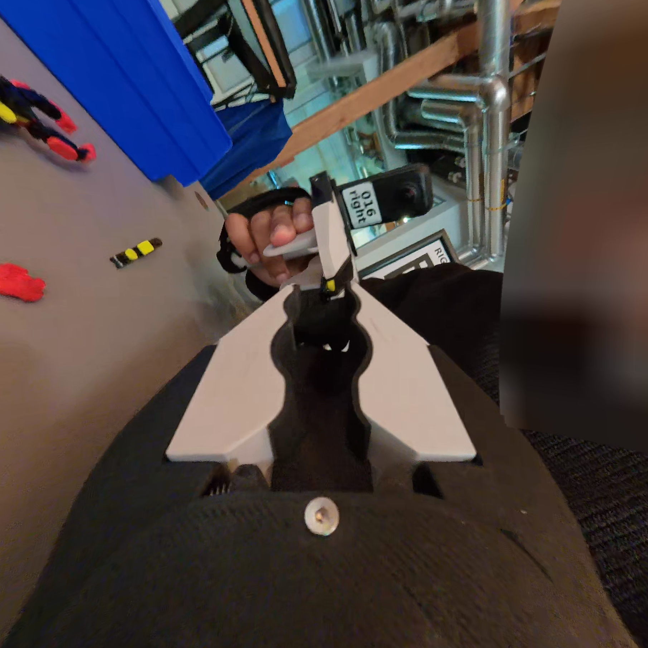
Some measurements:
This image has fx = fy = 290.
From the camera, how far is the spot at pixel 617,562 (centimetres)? 15.9
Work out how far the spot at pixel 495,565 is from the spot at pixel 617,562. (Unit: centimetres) 20.0
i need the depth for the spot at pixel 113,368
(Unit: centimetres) 15.3
